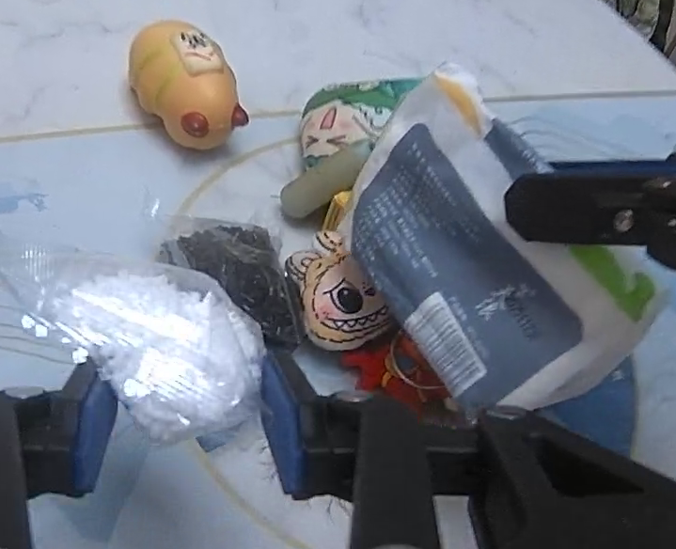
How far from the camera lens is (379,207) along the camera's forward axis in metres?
0.235

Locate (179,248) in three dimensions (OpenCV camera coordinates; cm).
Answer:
(-6.6, -1.1, 28.9)

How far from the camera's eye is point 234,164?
0.343 metres

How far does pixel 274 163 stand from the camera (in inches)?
13.88

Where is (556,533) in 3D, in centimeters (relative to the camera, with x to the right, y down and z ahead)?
(2.5, 2.8, 7.0)

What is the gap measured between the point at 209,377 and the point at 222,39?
31.7 centimetres

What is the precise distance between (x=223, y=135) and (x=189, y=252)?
0.069 m

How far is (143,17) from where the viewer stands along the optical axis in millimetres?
399

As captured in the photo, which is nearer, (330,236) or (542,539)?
(542,539)

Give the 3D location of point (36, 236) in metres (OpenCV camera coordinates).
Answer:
(-0.128, -0.015, 0.279)

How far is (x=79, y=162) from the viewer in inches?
12.31

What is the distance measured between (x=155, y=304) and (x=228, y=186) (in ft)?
0.632

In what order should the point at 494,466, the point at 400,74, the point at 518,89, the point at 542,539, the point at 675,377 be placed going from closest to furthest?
the point at 542,539 < the point at 494,466 < the point at 675,377 < the point at 400,74 < the point at 518,89

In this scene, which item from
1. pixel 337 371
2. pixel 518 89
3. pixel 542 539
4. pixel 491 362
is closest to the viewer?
pixel 542 539

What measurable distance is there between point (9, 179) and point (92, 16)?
0.482 feet

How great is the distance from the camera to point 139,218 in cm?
30.4

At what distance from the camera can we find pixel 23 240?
0.904 feet

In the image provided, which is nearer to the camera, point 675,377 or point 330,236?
point 330,236

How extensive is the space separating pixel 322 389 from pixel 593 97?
0.360m

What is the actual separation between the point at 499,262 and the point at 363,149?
0.403 ft

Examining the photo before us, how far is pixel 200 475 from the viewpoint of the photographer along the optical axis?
0.241 m

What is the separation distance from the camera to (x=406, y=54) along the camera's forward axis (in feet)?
1.511

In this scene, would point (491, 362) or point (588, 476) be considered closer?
point (588, 476)
